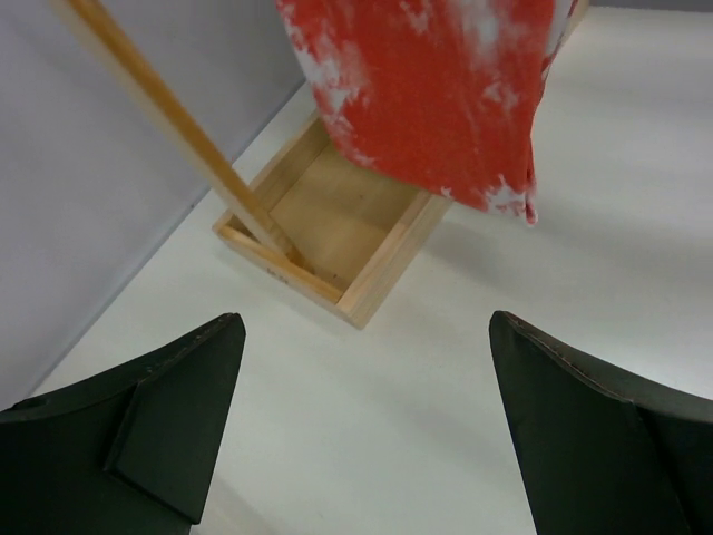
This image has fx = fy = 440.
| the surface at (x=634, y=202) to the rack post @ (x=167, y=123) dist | 45.6 centimetres |
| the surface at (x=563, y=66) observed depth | 58.3 centimetres |
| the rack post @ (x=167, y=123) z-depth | 33.2 centimetres |
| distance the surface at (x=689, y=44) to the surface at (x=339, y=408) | 61.2 centimetres |
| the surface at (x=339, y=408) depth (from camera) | 43.9 centimetres |
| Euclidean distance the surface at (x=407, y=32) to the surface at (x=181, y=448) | 24.7 centimetres |
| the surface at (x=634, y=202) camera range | 45.5 centimetres |
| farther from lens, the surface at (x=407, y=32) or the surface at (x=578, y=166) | the surface at (x=578, y=166) |
